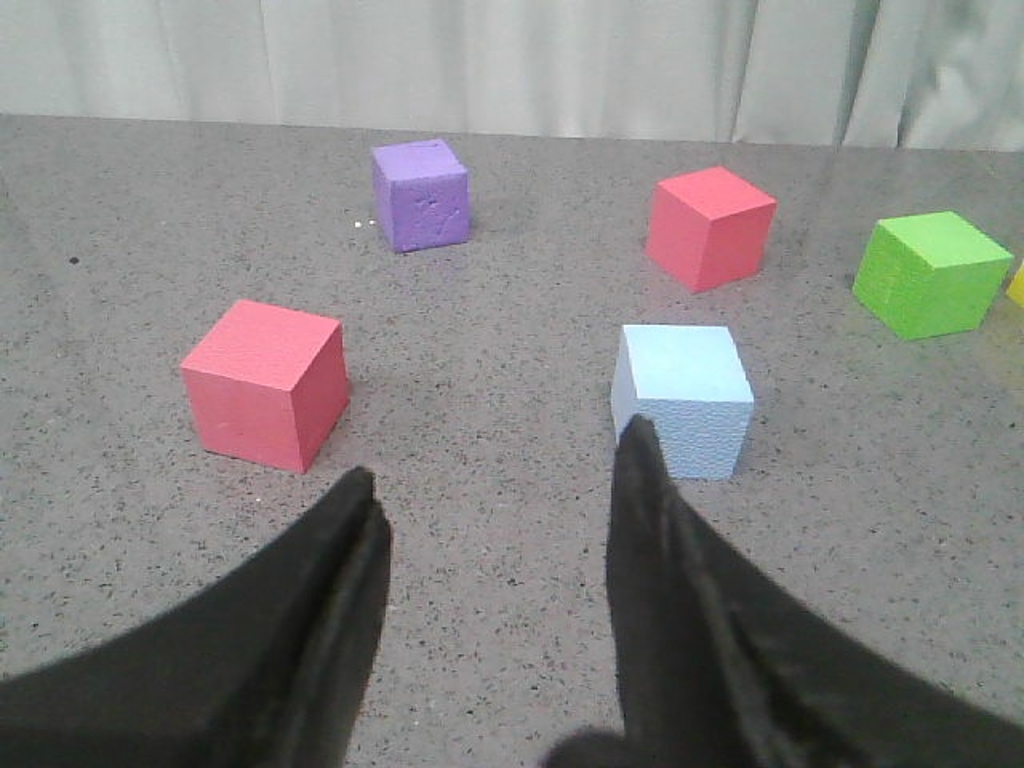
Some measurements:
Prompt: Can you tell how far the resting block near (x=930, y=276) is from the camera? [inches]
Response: Looks like 20in.

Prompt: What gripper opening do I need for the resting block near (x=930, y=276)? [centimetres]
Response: Approximately 9cm.

